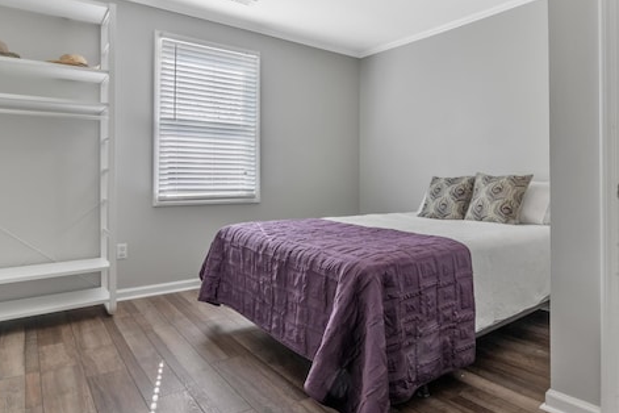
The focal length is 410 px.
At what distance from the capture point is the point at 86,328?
283 cm

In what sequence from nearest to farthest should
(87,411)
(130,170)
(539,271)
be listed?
(87,411), (539,271), (130,170)

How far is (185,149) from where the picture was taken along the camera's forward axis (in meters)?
3.69

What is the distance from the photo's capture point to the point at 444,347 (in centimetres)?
186

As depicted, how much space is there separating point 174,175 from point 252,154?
78cm

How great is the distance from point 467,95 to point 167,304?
3117 mm

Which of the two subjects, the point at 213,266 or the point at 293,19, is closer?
the point at 213,266

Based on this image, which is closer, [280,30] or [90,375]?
[90,375]

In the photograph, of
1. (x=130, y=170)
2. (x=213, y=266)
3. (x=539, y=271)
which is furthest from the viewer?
(x=130, y=170)

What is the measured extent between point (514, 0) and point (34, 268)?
4.09 meters

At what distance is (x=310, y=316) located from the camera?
193cm

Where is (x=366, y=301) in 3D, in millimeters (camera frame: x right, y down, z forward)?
(227, 373, 1621)

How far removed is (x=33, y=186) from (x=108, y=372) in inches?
65.4

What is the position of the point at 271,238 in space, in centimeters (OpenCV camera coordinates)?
(-21, 18, 237)

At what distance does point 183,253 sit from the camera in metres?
3.73

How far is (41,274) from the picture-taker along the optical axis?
2.84 m

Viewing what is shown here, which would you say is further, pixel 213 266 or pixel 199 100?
pixel 199 100

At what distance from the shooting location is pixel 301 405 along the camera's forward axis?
183cm

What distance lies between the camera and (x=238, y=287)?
102 inches

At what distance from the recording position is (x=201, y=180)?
3784 mm

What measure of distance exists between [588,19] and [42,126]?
343 centimetres

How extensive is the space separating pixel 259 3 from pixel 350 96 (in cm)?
165

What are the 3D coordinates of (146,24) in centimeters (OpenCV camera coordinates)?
(-134, -152, 345)
